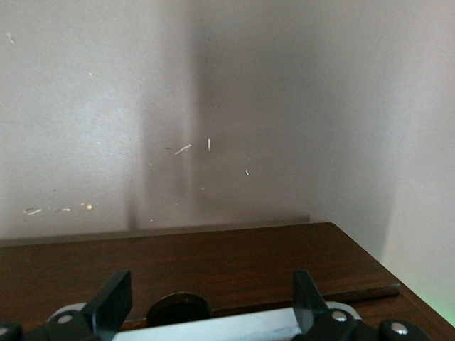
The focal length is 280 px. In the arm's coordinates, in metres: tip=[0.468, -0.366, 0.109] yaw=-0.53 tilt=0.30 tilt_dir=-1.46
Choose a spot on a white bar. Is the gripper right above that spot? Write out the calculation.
White bar: at (234, 327)
Going straight down, the gripper lands at: (212, 277)
Offset right in the picture ~ 0.006 m
Offset up in the picture ~ -0.001 m
Picture right, in the arm's axes = (cos(yaw), sin(yaw)) = (cos(-0.53), sin(-0.53)) = (0.863, -0.506)
Picture up, in the arm's axes = (-sin(yaw), cos(yaw)) = (0.506, 0.863)
Move = offset right * picture right + offset up * picture up = 0.006 * (0.863, -0.506) + (-0.001) * (0.506, 0.863) = (0.005, -0.004) m
Goal = tip + move = (0.468, -0.366) + (0.005, -0.004) = (0.473, -0.370) m
Length of the move = sqrt(0.005**2 + (-0.004)**2) = 0.006 m
Lined up (within 0.02 m)? 0.006 < 0.02, so yes
